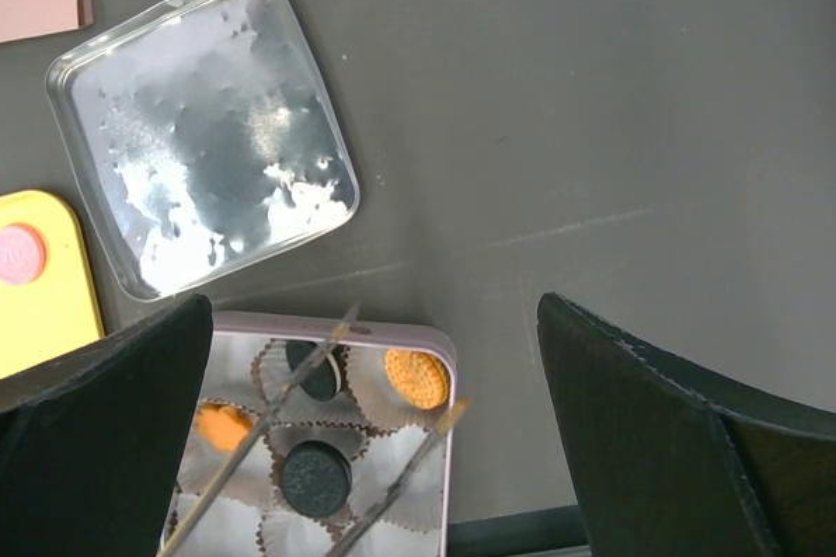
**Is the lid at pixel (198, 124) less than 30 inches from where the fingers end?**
Yes.

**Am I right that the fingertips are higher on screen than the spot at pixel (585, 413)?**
Yes.

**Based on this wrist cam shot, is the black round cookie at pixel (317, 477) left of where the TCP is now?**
Yes.

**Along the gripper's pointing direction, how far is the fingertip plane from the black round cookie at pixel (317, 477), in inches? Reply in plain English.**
The fingertips would draw level with the black round cookie at pixel (317, 477) after a forward move of 0.8 inches.

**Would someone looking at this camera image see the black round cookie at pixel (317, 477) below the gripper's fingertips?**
Yes.

